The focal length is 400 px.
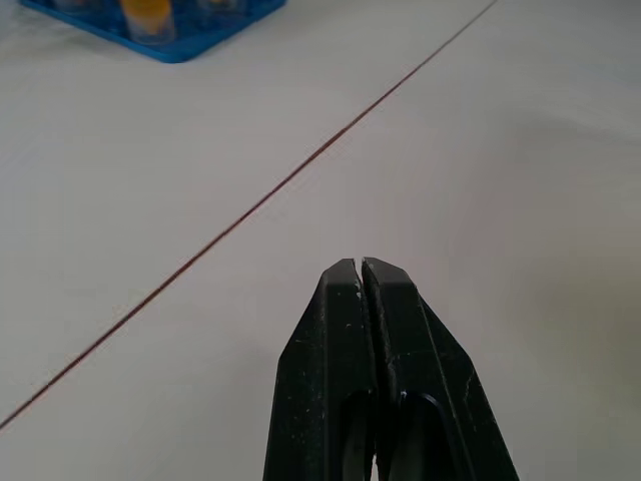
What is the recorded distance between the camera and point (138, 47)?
0.229 meters

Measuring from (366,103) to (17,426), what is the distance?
0.193 meters

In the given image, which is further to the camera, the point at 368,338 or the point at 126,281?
the point at 126,281

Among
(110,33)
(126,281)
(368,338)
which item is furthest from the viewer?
(110,33)

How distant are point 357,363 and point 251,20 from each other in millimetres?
264

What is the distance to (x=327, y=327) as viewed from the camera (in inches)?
2.64

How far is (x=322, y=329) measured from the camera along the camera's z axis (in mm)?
67

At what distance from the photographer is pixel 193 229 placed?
150 mm

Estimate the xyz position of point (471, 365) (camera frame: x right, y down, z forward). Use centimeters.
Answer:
(2.4, 1.9, 6.3)

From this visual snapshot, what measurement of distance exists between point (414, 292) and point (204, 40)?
0.744ft

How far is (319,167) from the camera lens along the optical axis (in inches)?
6.97

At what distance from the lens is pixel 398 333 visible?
0.066m

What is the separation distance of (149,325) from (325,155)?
0.342ft

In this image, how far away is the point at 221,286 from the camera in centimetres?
13.5

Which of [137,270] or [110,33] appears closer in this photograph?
[137,270]

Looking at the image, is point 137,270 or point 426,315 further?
point 137,270

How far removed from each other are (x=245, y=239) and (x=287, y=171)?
0.135 feet

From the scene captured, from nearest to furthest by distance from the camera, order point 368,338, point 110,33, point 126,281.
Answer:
point 368,338, point 126,281, point 110,33

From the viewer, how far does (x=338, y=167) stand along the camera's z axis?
178mm

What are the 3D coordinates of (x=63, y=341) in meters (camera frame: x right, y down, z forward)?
(-0.077, 0.030, 0.118)

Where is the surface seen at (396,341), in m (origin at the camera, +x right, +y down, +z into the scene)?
(0.012, 0.016, 0.065)

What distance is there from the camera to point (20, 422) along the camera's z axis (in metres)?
0.103

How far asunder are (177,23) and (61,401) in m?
0.230
